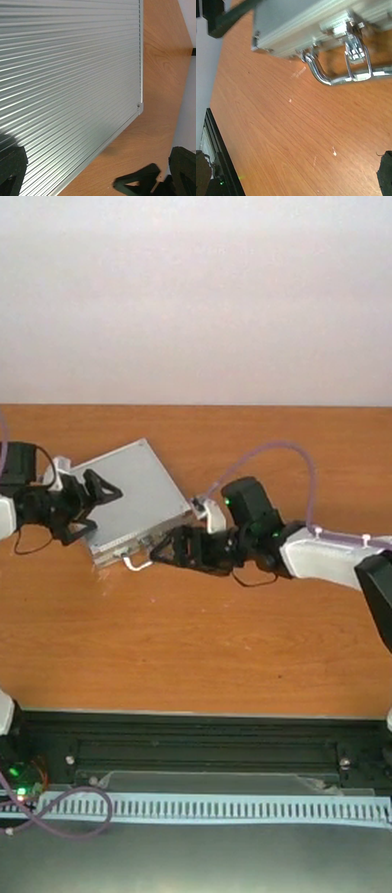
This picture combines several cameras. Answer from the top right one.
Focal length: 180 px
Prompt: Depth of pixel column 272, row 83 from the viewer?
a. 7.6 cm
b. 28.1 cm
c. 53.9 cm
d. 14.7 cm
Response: b.

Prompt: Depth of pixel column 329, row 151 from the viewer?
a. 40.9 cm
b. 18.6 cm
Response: b.

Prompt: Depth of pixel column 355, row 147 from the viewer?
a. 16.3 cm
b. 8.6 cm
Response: a.

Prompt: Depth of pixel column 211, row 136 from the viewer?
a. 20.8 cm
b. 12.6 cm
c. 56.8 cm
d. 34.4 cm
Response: c.

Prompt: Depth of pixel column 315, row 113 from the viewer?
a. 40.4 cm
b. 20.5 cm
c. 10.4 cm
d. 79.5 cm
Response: b.

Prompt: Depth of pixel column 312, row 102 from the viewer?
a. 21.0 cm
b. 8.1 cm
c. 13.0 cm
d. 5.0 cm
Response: a.

